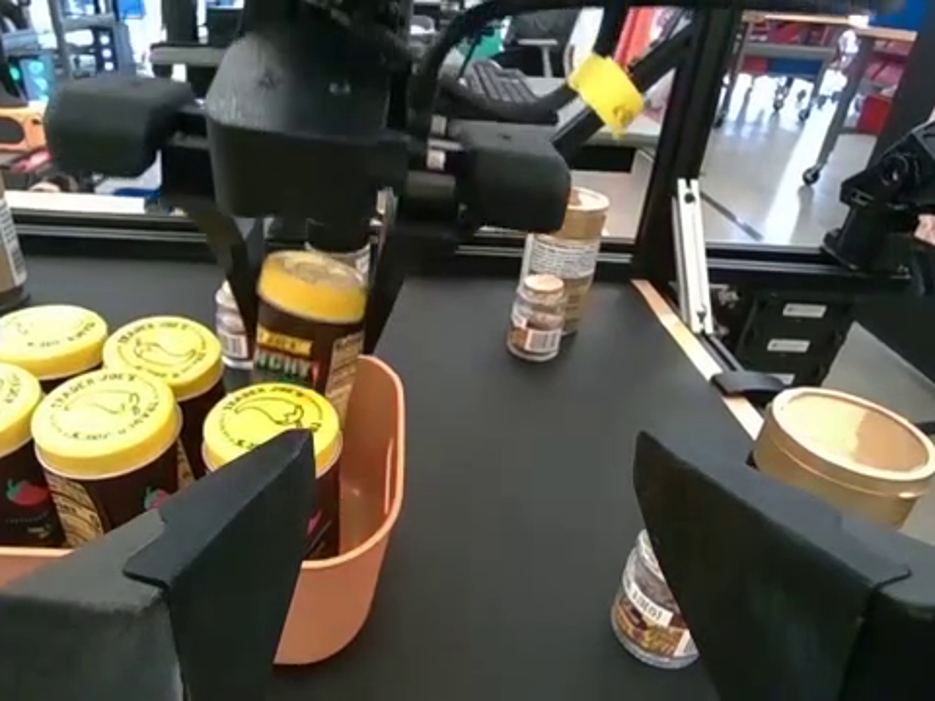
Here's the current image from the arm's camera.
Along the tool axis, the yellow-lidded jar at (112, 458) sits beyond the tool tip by 91 mm.
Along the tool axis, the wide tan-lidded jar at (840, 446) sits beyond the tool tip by 117 mm.
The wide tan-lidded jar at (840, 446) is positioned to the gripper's right.
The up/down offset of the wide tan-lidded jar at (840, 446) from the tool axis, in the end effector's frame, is 58 mm down.
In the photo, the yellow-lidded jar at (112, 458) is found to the left of the gripper.
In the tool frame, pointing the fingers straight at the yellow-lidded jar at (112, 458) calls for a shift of 113 mm left and 49 mm down.
